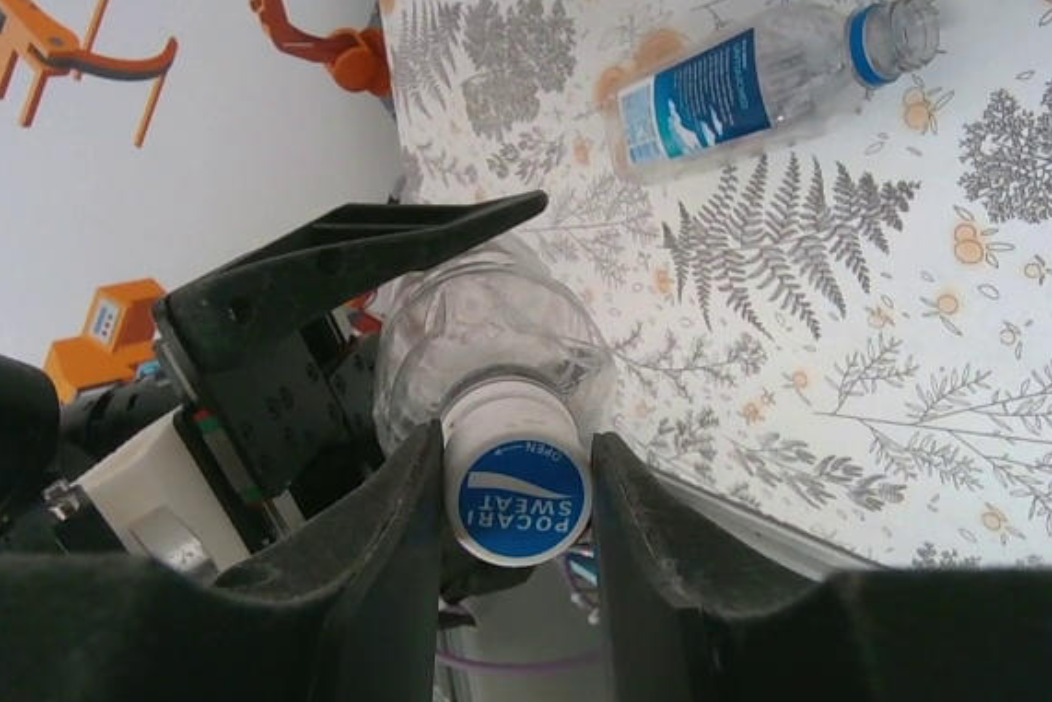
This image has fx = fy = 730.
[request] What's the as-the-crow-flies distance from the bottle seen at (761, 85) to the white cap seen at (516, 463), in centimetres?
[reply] 22.3 cm
